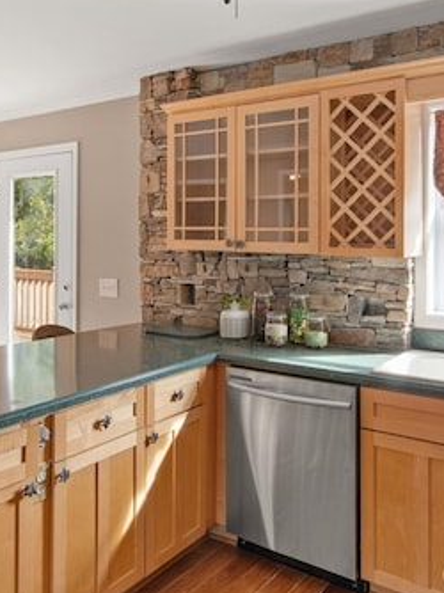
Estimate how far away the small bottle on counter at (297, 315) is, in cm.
301.4
